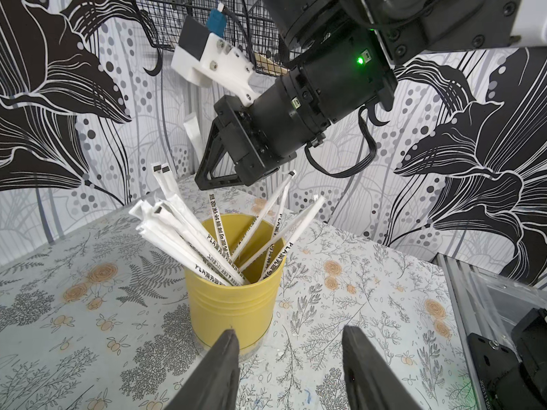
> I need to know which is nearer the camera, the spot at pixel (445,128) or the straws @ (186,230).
The straws @ (186,230).
